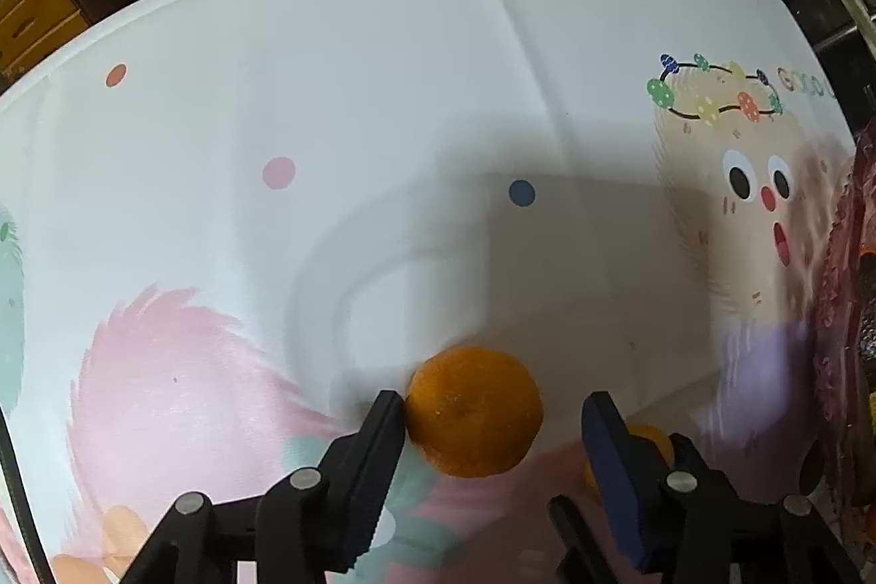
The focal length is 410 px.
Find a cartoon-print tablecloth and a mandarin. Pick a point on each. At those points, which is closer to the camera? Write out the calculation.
Cartoon-print tablecloth: at (424, 113), depth ≈ 14.4 cm
Mandarin: at (474, 411), depth ≈ 10.8 cm
Comparison: 10.8 < 14.4
Closer to the camera: mandarin
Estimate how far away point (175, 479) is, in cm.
11.0
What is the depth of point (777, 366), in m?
0.184
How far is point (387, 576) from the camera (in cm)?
12.8
